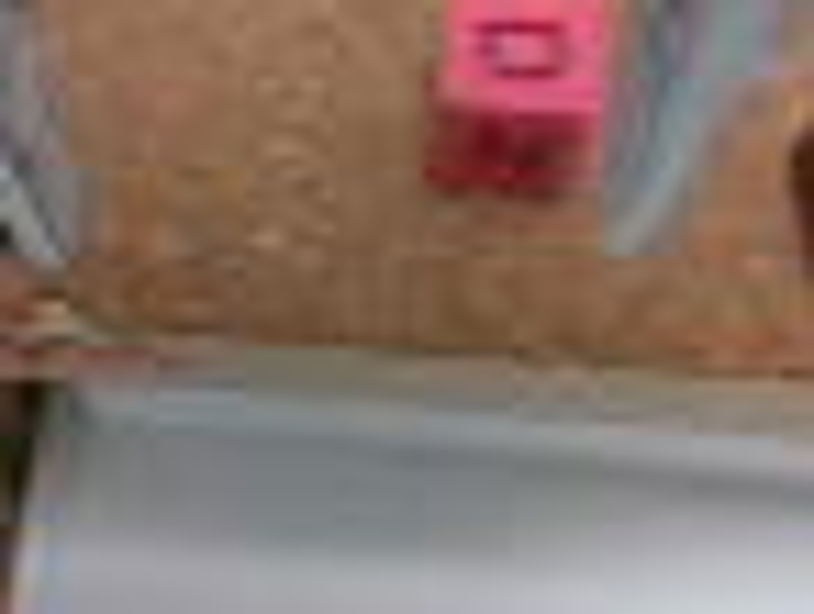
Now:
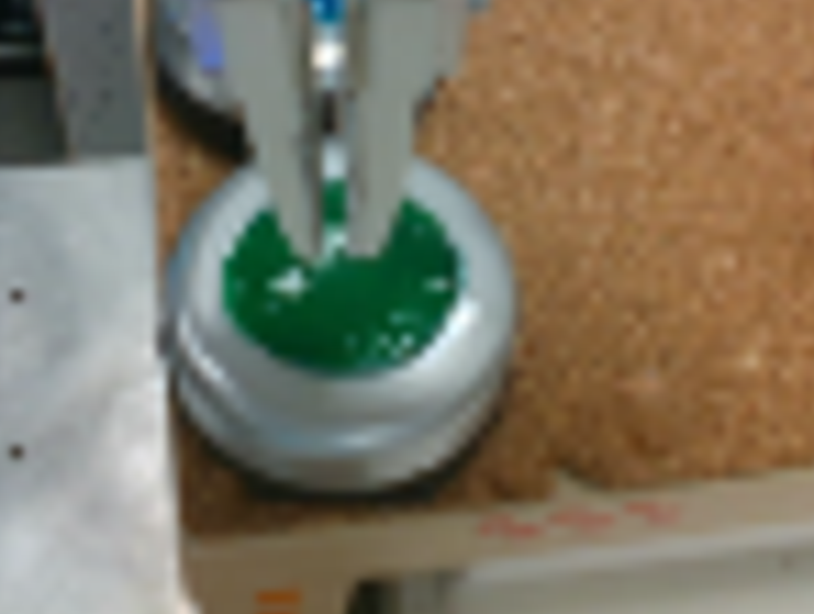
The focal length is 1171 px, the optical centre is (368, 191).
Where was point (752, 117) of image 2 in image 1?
[379, 25]
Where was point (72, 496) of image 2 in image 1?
out of view
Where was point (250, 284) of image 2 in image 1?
out of view
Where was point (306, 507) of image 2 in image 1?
out of view
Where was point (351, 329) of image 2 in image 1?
out of view
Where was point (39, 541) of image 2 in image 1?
out of view
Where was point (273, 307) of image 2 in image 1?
out of view
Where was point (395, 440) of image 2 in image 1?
out of view
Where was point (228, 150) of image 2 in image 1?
out of view
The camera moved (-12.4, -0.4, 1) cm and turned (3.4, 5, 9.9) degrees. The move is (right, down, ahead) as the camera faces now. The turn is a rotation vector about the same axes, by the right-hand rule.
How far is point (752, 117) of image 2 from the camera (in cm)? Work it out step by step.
In image 1: (379, 25)
Lens distortion: small
Without the rotation = (379, 25) rotated by (-3.4, -5, -9.9) degrees = (255, 104)
Disparity in x = 255 - 752 = -497 px
Pixels from centre = 255 - 368 = -113 px
Depth = (focal length * move right - pixels from centre * move ahead) / disparity = (1171 * (-12.4) - (-113) * 1) / (-497) = (-14520.4 - (-113)) / (-497) = -14407.4 / (-497) = 29.0 cm
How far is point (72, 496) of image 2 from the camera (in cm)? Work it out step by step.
In image 1: out of view, so can't triangulate
Estimated depth: about 64.6 cm
